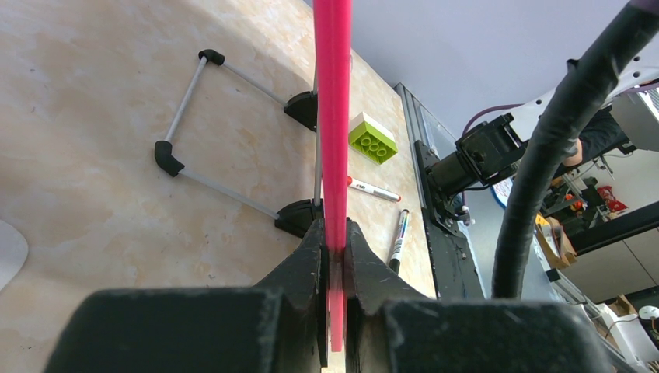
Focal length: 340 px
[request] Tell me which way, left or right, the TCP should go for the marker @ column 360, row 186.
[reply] right
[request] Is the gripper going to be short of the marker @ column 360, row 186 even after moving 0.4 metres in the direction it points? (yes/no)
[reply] no
